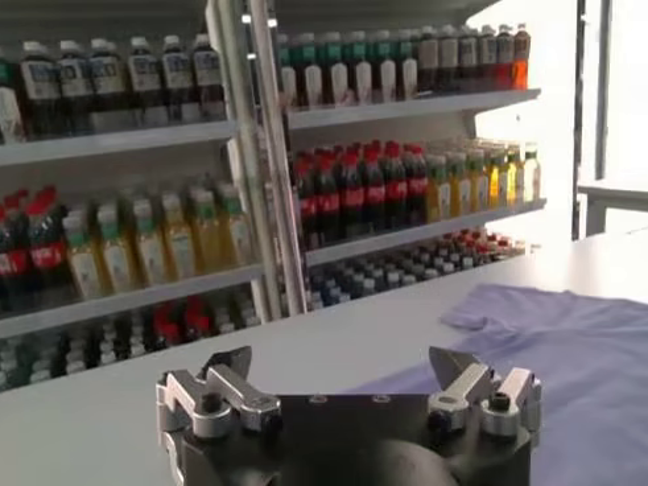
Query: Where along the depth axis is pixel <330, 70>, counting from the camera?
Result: 114 centimeters.
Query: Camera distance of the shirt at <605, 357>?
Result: 43 centimeters.
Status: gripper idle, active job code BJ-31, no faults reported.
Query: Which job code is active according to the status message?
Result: The active job code is BJ-31.
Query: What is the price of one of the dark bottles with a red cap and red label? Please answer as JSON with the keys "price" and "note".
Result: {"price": null, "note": "The price can't be told from the photo."}
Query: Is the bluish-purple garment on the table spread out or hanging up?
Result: Spread out on the table
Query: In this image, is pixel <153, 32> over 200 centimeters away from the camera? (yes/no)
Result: No.
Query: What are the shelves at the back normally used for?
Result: Storing and displaying bottled drinks
